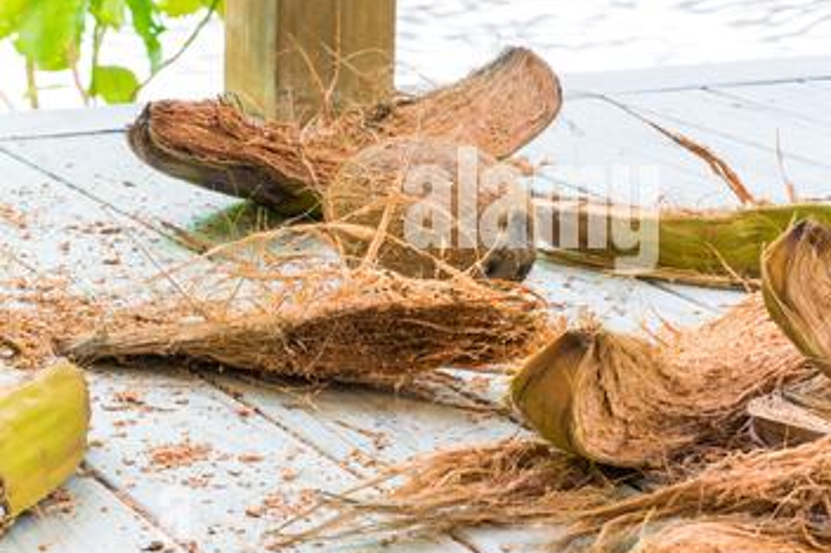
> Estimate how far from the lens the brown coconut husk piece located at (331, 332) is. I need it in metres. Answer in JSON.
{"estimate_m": 1.55}
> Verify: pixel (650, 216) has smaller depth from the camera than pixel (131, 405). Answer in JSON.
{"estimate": false}
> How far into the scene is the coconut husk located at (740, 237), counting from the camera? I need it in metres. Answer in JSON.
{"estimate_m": 1.76}
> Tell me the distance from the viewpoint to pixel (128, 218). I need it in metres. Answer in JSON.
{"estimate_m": 1.86}
